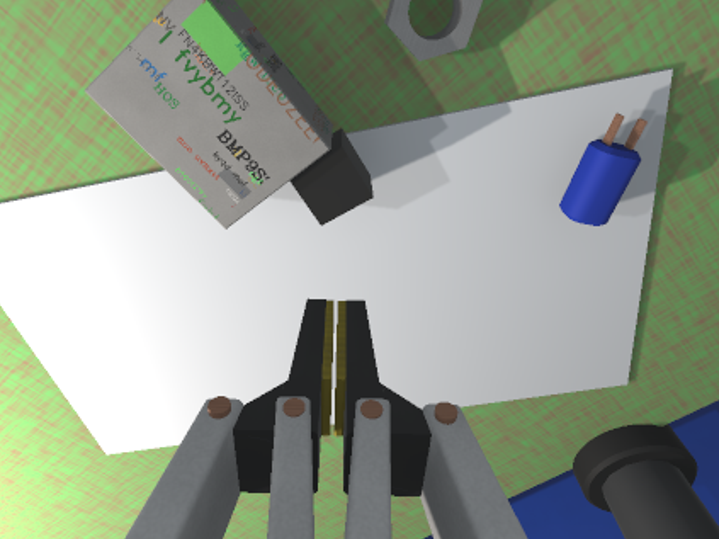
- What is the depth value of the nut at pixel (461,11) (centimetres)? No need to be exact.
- roughly 20 centimetres
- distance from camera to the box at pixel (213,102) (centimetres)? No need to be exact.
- roughly 19 centimetres
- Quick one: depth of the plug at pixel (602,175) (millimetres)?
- roughly 243 millimetres
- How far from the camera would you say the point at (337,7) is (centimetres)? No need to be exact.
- roughly 22 centimetres
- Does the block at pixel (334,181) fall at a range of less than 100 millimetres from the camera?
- nope
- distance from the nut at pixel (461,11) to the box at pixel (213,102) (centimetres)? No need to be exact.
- roughly 12 centimetres
